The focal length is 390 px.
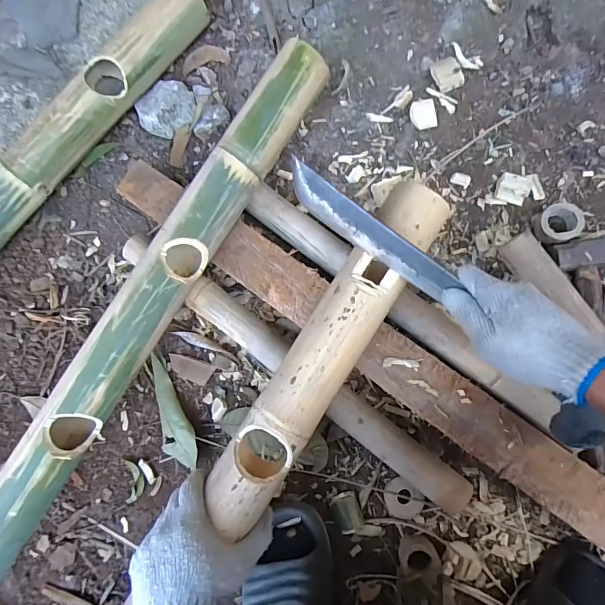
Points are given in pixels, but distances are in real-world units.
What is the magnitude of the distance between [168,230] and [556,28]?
1.863 feet

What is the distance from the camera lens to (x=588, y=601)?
42.3 cm

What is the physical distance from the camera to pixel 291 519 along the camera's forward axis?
0.477 metres

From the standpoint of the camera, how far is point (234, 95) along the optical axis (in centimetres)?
58.2

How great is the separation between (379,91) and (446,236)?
22.5cm

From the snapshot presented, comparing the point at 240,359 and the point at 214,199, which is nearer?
the point at 214,199

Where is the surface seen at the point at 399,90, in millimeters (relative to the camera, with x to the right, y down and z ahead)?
(135, -295, 538)

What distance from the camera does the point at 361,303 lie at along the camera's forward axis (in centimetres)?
40.7

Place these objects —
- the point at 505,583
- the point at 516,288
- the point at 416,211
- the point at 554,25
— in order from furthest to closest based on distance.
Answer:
1. the point at 554,25
2. the point at 505,583
3. the point at 416,211
4. the point at 516,288

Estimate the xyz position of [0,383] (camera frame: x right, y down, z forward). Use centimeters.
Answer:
(-43.2, 11.6, 55.4)

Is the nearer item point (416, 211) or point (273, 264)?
point (416, 211)

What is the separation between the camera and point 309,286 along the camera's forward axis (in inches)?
19.17

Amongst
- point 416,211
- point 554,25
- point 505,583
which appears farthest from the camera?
point 554,25

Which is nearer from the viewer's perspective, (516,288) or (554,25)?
(516,288)

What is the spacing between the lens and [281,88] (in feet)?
1.481

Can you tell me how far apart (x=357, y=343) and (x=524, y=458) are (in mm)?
230

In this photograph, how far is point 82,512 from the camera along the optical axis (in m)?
0.526

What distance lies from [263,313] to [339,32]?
0.415 meters

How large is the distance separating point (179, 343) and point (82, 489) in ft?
0.777

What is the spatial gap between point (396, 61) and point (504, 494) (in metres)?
0.585

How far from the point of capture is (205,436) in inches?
20.72

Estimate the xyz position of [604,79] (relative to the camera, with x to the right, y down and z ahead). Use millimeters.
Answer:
(393, -291, 505)

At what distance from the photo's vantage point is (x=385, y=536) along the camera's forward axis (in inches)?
19.01
